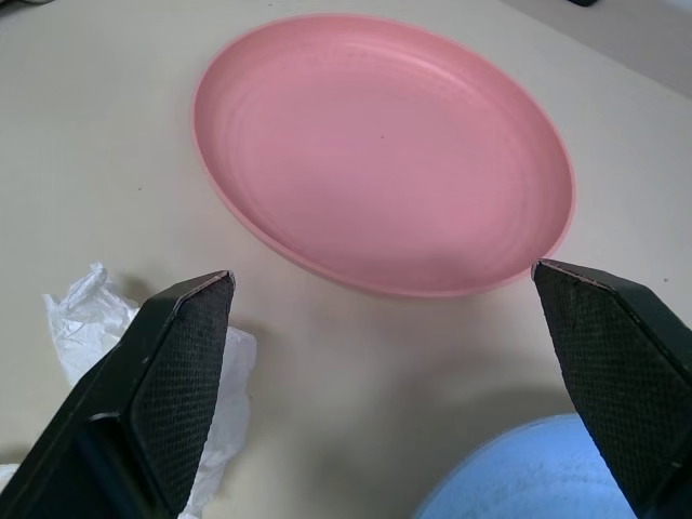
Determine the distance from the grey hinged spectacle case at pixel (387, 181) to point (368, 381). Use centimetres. no grey hinged spectacle case visible
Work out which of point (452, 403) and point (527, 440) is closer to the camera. point (527, 440)
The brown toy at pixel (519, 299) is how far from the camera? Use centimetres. brown toy not found
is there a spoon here no
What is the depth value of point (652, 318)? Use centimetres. 6.7
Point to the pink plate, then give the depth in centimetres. (384, 151), 24.2 centimetres
